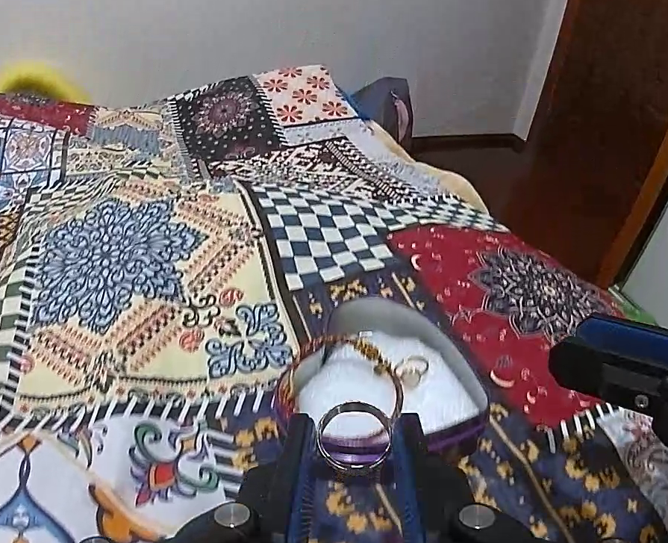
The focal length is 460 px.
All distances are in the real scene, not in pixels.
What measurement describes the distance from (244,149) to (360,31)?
106.8 cm

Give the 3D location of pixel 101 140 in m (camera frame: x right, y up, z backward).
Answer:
(-0.327, 0.190, -0.572)

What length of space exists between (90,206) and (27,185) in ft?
0.65

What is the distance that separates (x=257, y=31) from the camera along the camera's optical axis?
1281 millimetres

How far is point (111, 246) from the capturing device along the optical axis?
0.29 meters

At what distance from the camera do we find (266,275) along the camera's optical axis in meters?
0.30

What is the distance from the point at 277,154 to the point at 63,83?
0.93m

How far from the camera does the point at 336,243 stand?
34.7cm

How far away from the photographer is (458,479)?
87mm

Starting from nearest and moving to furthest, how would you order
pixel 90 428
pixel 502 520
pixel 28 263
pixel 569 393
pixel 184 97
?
pixel 502 520 → pixel 90 428 → pixel 569 393 → pixel 28 263 → pixel 184 97

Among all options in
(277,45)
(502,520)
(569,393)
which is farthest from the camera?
(277,45)

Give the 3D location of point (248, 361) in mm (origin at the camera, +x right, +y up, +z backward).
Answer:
(-48, -50, -253)

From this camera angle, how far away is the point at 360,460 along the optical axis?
0.18 m

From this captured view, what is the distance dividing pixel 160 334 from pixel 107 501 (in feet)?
0.35

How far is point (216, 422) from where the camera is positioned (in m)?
0.22

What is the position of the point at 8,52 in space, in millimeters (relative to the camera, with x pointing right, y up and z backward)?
(-904, 629, -929)

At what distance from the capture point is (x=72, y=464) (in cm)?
16.8

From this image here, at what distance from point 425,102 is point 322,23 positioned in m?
0.59

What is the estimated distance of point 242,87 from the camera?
0.70 meters

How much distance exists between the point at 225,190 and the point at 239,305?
0.13 metres

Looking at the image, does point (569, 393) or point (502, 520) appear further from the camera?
point (569, 393)

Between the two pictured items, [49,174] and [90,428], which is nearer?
[90,428]

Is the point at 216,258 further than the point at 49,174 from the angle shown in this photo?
No
